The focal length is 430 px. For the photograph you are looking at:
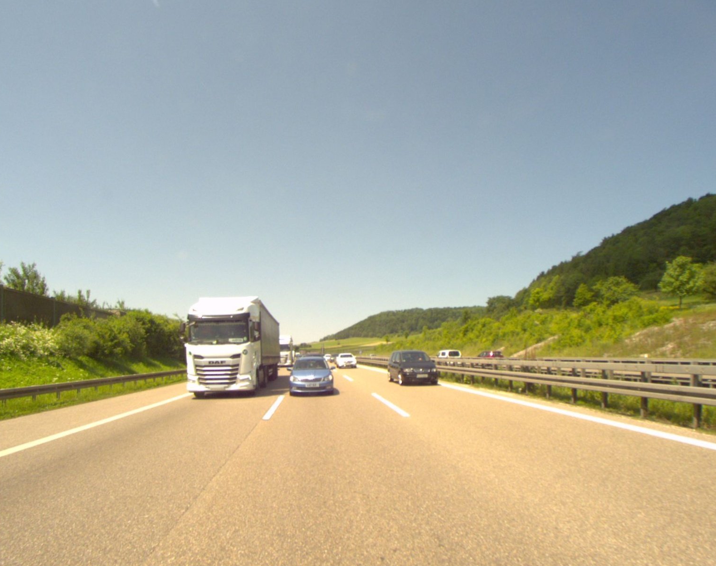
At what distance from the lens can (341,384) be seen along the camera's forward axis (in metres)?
22.5

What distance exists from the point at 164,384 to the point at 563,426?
20.3 metres

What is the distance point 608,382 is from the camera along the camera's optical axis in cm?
1149

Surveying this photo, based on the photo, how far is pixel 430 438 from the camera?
26.3ft

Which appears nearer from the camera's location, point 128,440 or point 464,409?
point 128,440

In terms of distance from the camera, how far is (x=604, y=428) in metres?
8.86

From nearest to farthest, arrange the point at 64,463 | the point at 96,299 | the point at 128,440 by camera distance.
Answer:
1. the point at 64,463
2. the point at 128,440
3. the point at 96,299

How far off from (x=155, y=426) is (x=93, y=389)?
848 cm

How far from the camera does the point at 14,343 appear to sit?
17677 millimetres

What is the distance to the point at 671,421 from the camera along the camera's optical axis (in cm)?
952

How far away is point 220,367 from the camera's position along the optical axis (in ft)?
48.5

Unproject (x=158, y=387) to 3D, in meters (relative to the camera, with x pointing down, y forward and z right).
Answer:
(5.51, 21.18, -10.67)

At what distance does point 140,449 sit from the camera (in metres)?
7.11

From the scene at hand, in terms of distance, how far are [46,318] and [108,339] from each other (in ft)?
14.2

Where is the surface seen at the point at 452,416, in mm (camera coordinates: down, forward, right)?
(3368, 10610, 2304)

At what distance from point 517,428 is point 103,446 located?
8.39 meters

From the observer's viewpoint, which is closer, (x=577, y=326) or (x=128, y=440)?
(x=128, y=440)

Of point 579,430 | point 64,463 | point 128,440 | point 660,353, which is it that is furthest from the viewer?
point 660,353

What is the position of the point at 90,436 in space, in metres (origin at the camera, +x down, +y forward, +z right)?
(3.26, 8.28, -5.81)

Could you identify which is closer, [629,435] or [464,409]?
[629,435]

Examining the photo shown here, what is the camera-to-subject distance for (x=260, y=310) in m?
18.4

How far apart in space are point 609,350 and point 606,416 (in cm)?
4100

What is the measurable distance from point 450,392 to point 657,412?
24.6 feet
